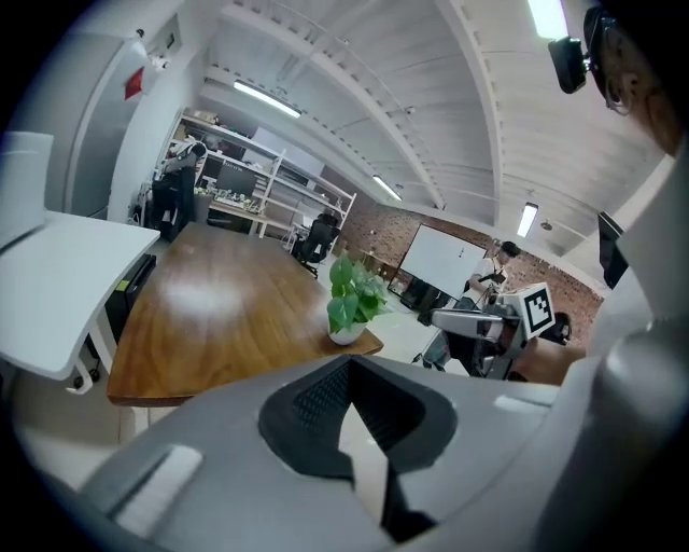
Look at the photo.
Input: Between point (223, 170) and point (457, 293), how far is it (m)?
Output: 3.98 m
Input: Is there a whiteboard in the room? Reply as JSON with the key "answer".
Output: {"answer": "yes"}
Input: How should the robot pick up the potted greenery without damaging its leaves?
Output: Grip the pot gently, keeping it upright
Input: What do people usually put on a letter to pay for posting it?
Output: A postage stamp
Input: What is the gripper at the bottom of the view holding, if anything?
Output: Nothing that can be seen
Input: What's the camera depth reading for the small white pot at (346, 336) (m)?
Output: 0.38 m
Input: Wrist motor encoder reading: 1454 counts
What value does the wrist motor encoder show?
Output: 1454 counts
